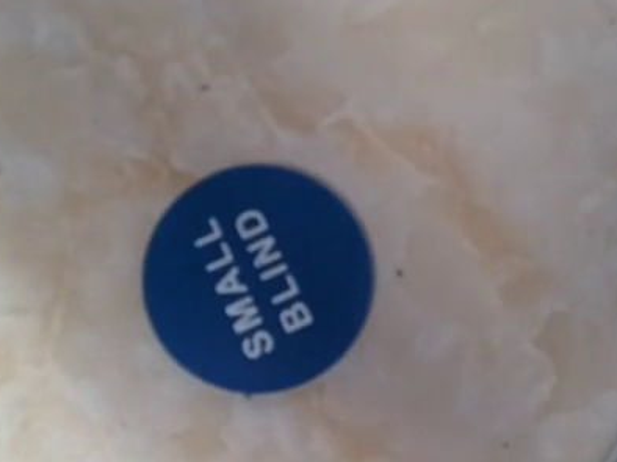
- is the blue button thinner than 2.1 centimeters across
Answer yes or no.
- no
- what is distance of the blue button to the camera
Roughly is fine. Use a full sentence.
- Relative to the camera, the blue button sits at a depth of 17 centimeters.
